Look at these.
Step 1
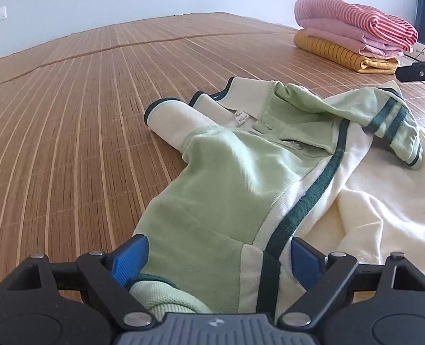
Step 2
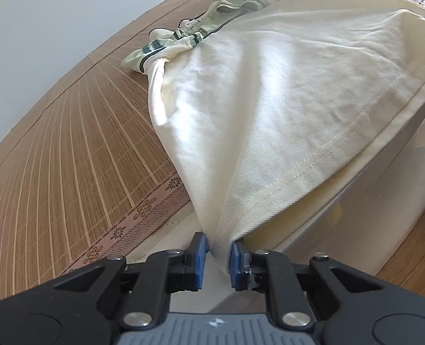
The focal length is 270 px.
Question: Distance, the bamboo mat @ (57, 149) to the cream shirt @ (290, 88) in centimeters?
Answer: My estimate is 39.9 centimeters.

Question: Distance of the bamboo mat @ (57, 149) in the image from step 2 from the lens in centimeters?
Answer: Maybe 41.4 centimeters.

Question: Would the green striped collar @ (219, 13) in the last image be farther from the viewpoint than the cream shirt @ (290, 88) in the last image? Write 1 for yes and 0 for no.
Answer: 1

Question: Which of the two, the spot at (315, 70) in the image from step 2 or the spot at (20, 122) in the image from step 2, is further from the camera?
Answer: The spot at (20, 122) in the image from step 2 is farther.

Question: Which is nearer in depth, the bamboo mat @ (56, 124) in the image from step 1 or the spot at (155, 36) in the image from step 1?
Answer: The bamboo mat @ (56, 124) in the image from step 1 is closer to the camera.

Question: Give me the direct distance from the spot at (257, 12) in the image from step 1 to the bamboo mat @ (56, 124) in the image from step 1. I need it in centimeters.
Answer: About 175.5 centimeters.

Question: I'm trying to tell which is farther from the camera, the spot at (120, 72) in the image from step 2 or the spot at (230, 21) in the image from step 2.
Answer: The spot at (120, 72) in the image from step 2, by depth.

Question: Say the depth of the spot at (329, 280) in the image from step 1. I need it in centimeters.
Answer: Its depth is about 7.6 centimeters.

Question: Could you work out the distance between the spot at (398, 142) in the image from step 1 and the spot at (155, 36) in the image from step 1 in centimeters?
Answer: ~79.1 centimeters

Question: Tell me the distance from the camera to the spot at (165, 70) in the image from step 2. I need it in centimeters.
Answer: The spot at (165, 70) in the image from step 2 sits about 35.2 centimeters away.

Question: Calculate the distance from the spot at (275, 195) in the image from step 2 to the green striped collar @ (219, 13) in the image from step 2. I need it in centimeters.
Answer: I'd say 41.3 centimeters.

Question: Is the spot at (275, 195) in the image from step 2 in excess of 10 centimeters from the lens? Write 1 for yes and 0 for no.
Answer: 1

